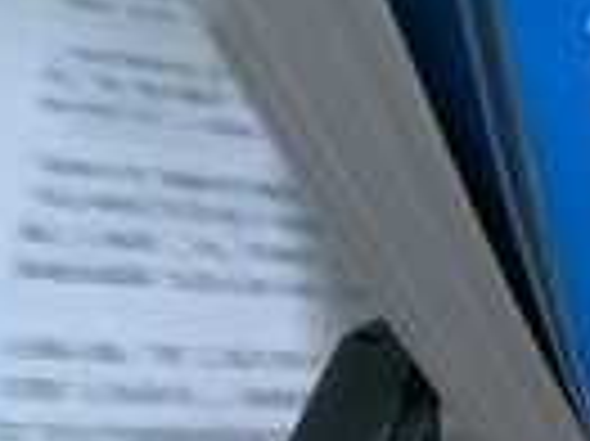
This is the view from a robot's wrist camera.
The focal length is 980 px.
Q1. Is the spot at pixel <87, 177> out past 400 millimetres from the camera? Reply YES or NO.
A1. NO

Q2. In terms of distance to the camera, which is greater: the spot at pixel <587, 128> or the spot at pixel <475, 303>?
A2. The spot at pixel <587, 128>

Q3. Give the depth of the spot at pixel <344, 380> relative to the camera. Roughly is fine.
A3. 88 millimetres

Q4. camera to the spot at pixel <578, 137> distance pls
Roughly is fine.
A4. 173 millimetres

